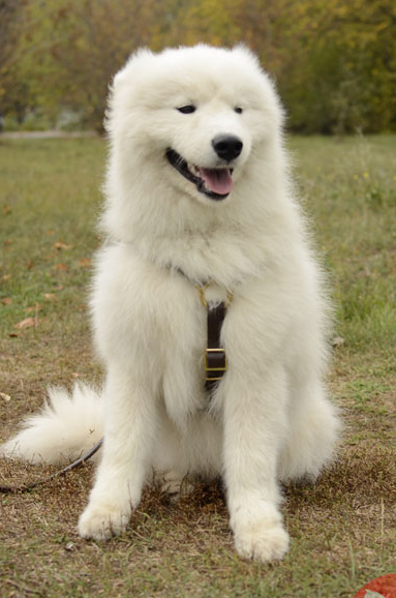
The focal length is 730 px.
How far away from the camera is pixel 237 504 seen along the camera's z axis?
2.48 metres

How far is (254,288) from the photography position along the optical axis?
2.53 meters

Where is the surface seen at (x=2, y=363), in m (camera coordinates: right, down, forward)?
(-1.23, 0.41, 4.60)

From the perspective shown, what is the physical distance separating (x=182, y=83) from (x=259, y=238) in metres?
0.59

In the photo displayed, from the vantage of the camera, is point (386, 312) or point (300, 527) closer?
point (300, 527)

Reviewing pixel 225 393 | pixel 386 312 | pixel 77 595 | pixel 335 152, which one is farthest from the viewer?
pixel 335 152

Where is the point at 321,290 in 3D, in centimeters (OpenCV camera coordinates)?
(52, -4, 306)

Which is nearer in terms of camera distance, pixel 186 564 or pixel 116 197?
pixel 186 564

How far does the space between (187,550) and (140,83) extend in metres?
1.59

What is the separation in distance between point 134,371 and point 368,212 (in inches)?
221

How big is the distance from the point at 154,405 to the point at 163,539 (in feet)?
1.53

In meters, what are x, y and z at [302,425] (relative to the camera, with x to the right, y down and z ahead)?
(0.41, 0.50, 2.86)

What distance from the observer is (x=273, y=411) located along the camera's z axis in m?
2.50

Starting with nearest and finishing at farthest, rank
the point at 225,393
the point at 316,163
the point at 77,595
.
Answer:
the point at 77,595 → the point at 225,393 → the point at 316,163

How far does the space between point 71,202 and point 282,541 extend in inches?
296

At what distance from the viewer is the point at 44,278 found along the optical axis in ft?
20.1

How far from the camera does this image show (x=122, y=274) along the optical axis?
2580mm

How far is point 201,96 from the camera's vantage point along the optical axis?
2462 mm

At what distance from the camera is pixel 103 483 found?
8.43 feet

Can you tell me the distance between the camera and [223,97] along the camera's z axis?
248cm

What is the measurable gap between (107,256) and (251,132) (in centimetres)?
71

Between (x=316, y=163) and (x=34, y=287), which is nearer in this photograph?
(x=34, y=287)

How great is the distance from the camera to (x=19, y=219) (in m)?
8.11
